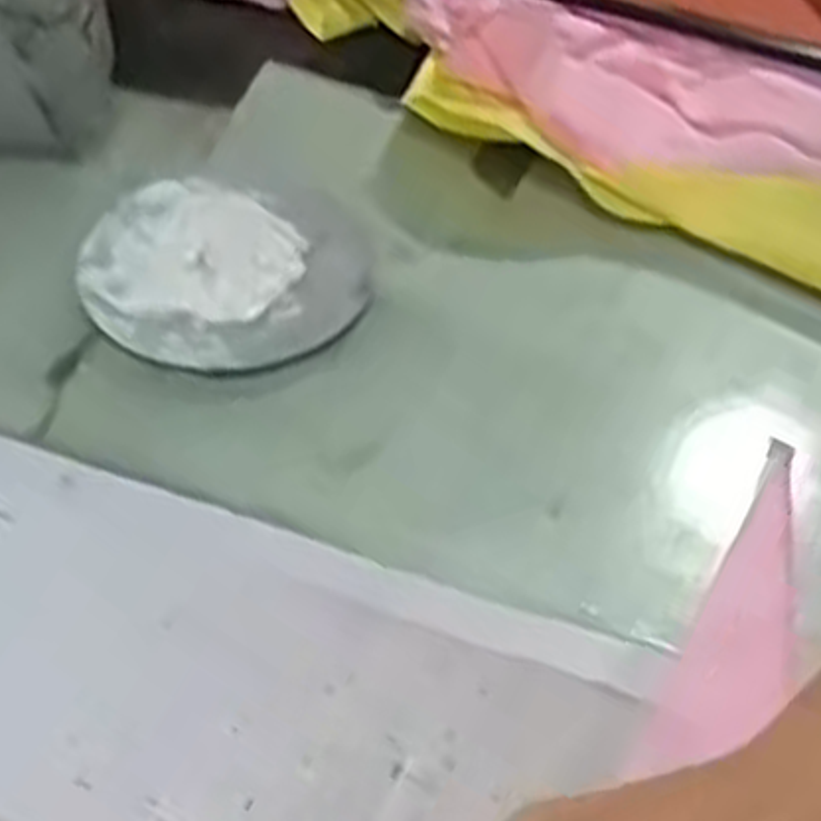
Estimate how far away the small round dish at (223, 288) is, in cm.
46.5
